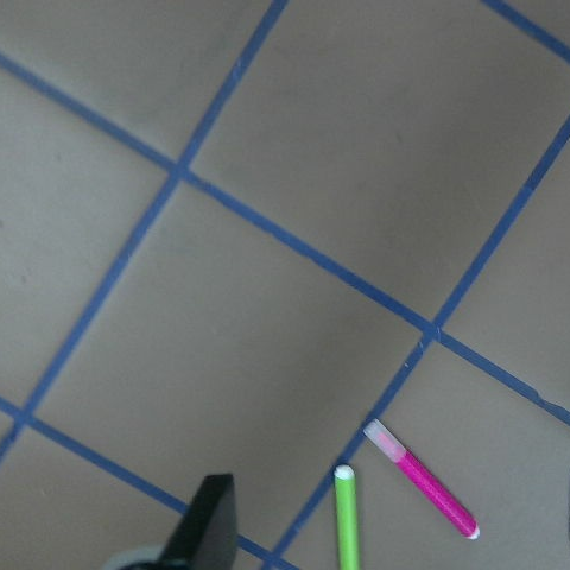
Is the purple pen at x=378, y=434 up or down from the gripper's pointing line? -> down
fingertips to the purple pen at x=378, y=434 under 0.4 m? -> yes
